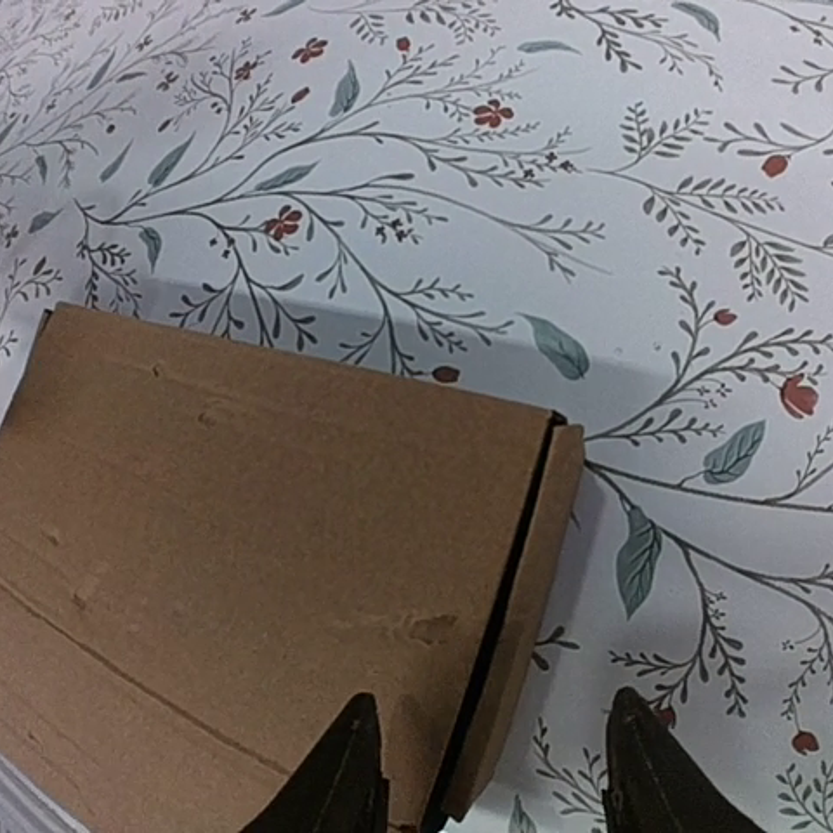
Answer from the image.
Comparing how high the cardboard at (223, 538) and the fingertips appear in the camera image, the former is higher.
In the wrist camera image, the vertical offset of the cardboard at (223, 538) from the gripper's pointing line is 0.9 cm up.
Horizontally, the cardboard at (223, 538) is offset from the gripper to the left.
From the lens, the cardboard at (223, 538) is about 12.5 cm away.
